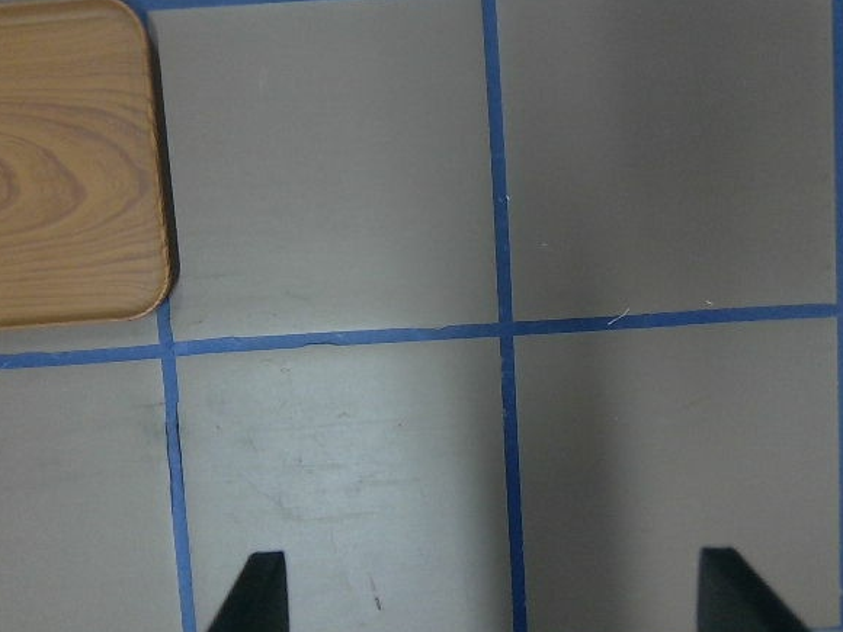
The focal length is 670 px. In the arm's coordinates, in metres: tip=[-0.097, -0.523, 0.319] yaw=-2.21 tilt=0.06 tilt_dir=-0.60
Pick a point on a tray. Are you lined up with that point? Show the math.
Tray: pixel (69, 240)
Where the gripper would land: (454, 381)
Offset right in the picture: about -0.271 m
Offset up in the picture: about 0.103 m
Picture right, in the arm's axes = (cos(yaw), sin(yaw)) = (cos(-2.21), sin(-2.21)) = (-0.597, -0.803)
Picture up, in the arm's axes = (-sin(yaw), cos(yaw)) = (0.803, -0.597)
Move = offset right * picture right + offset up * picture up = -0.271 * (-0.597, -0.803) + 0.103 * (0.803, -0.597) = (0.244, 0.156) m
Target = tip + move = (-0.097, -0.523) + (0.244, 0.156) = (0.147, -0.367) m
Distance to move = sqrt(0.244^2 + 0.156^2) = 0.290 m
Lined up (within 0.02 m)? 0.290 >= 0.02, so no
